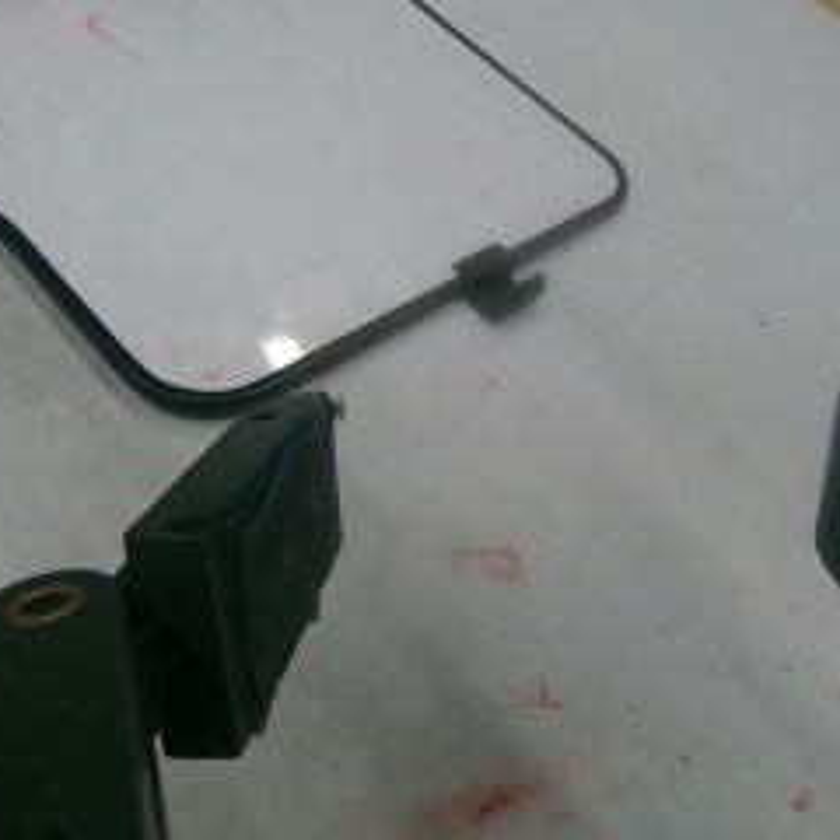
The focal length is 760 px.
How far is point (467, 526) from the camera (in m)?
0.158
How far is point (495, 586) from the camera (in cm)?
15.3
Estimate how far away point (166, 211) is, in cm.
18.0
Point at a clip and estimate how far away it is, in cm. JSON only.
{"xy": [502, 281], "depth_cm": 19.8}
